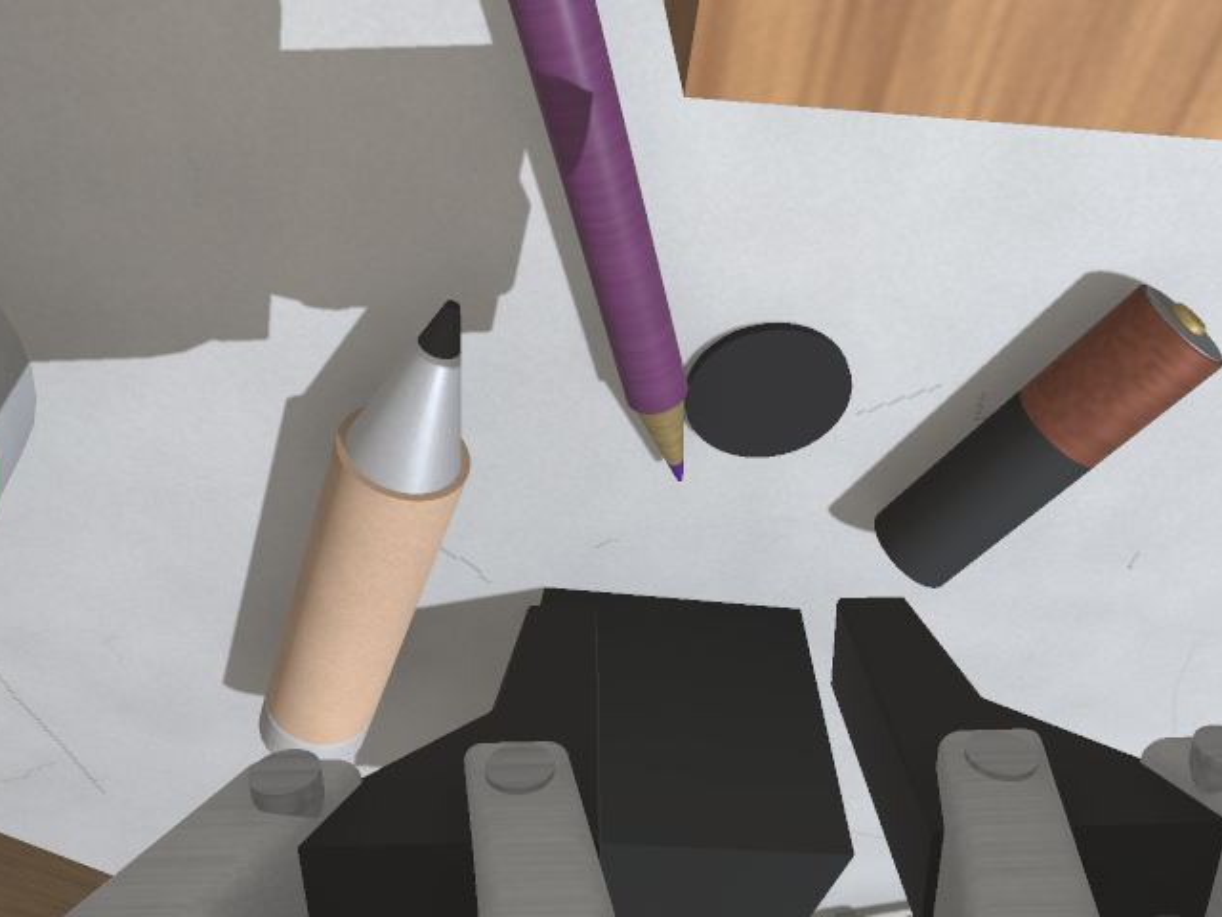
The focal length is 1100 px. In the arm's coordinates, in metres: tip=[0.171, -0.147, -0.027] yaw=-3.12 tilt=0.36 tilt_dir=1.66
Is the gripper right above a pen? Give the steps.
Pen: at (606, 207)
Going straight down, the gripper lands at: (666, 303)
Error right in the image ≈ -0.008 m
Error up in the image ≈ 0.015 m
Image right, in the arm's axes = (cos(yaw), sin(yaw)) = (cos(-3.12), sin(-3.12)) = (-1.000, -0.022)
Image up, in the arm's axes = (-sin(yaw), cos(yaw)) = (0.022, -1.000)
Move = error right · image right + error up · image up = -0.008 · (-1.000, -0.022) + 0.015 · (0.022, -1.000) = (0.008, -0.015) m
Goal = tip + move = (0.171, -0.147) + (0.008, -0.015) = (0.179, -0.162) m
Length of the move = √(0.008² + (-0.015)²) = 0.017 m
Lined up (within 0.02 m)? 0.017 < 0.02, so yes
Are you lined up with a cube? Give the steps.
Cube: at (711, 759)
Going straight down, the gripper lands at: (666, 303)
Error right in the image ≈ 0.007 m
Error up in the image ≈ -0.065 m
Image right, in the arm's axes = (cos(yaw), sin(yaw)) = (cos(-3.12), sin(-3.12)) = (-1.000, -0.022)
Image up, in the arm's axes = (-sin(yaw), cos(yaw)) = (0.022, -1.000)
Move = error right · image right + error up · image up = 0.007 · (-1.000, -0.022) + (-0.065) · (0.022, -1.000) = (-0.008, 0.065) m
Goal = tip + move = (0.171, -0.147) + (-0.008, 0.065) = (0.163, -0.082) m
Length of the move = √((-0.008)² + 0.065²) = 0.065 m
Lined up (within 0.02 m)? 0.065 ≥ 0.02, so no
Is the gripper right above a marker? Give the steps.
Marker: at (371, 549)
Going straight down, the gripper lands at: (666, 303)
Error right in the image ≈ -0.039 m
Error up in the image ≈ -0.029 m
Image right, in the arm's axes = (cos(yaw), sin(yaw)) = (cos(-3.12), sin(-3.12)) = (-1.000, -0.022)
Image up, in the arm's axes = (-sin(yaw), cos(yaw)) = (0.022, -1.000)
Move = error right · image right + error up · image up = -0.039 · (-1.000, -0.022) + (-0.029) · (0.022, -1.000) = (0.038, 0.030) m
Goal = tip + move = (0.171, -0.147) + (0.038, 0.030) = (0.209, -0.117) m
Length of the move = √(0.038² + 0.030²) = 0.048 m
Lined up (within 0.02 m)? 0.048 ≥ 0.02, so no
